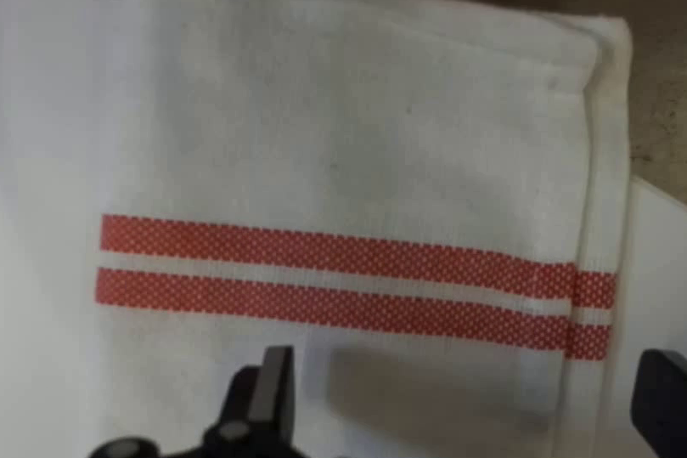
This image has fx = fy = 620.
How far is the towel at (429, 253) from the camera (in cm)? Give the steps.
True span ≈ 14.4 cm
Edge pixels: (99, 244), (618, 259)
Span in the image = √((618 − 99)² + (259 − 244)²) = 519 px
Depth = focal length × true span ÷ span in the image = 620 × 14.4 ÷ 519 = 17.2 cm
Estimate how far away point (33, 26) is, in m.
0.164
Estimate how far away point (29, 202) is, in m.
0.169
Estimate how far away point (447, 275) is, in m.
0.173
